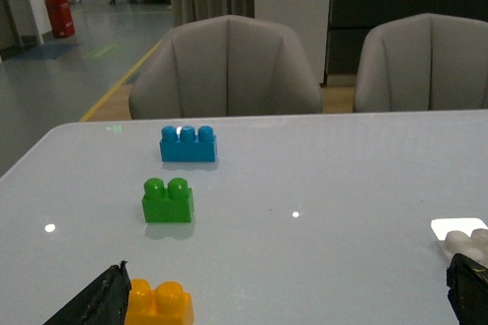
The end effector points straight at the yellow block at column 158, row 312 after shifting 9 centimeters to the left and 22 centimeters down.
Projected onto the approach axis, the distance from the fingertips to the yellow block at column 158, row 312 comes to 18 centimeters.
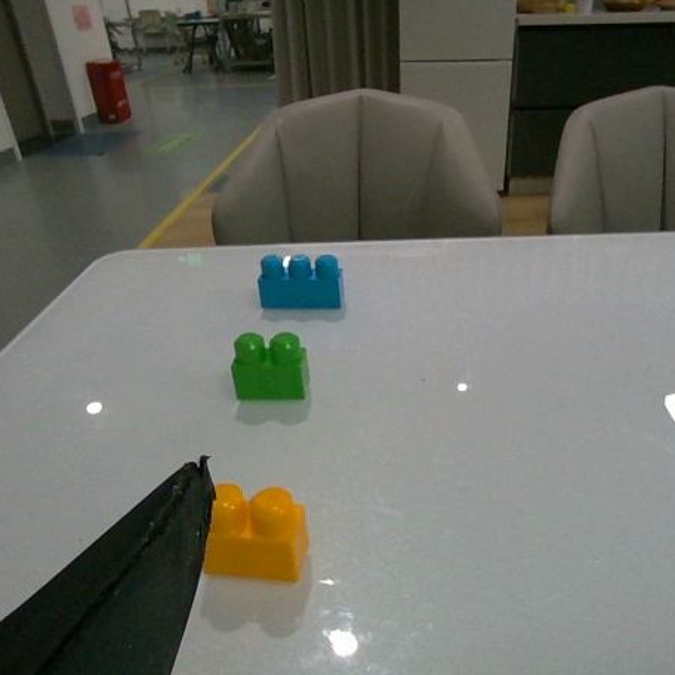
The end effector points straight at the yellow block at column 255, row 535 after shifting 9 centimeters to the left and 22 centimeters down.
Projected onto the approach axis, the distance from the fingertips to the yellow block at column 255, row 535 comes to 18 centimeters.
